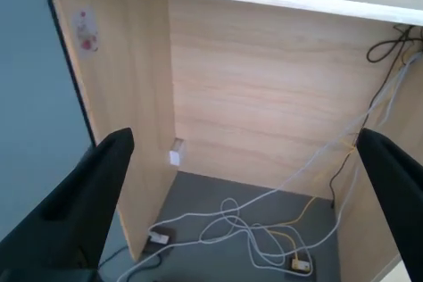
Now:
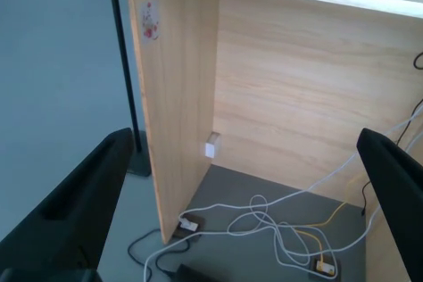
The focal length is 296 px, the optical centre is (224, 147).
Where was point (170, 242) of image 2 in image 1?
[140, 259]
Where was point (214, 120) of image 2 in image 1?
[176, 127]
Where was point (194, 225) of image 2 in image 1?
[165, 237]
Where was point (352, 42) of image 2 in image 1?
[306, 39]
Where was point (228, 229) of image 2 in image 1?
[200, 238]
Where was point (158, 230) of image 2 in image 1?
[126, 248]
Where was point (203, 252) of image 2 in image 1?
[176, 265]
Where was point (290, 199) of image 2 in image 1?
[261, 199]
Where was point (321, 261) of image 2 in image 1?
[296, 258]
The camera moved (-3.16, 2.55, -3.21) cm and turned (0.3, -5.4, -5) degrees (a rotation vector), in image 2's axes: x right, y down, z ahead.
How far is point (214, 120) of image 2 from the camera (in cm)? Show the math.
Match in image 1: (176, 127)
Lens distortion: small
With the camera's turn undone = (176, 127) rotated by (-0.3, 5.4, 5) degrees = (206, 126)
Shift in x = 206 - 214 = -8 px, too small to triangulate
Estimated depth: about 127.3 cm
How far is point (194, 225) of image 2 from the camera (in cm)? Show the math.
Match in image 1: (165, 237)
Lens distortion: small
With the camera's turn undone = (165, 237) rotated by (-0.3, 5.4, 5) degrees = (186, 233)
Shift in x = 186 - 194 = -8 px, too small to triangulate
Estimated depth: about 121.4 cm
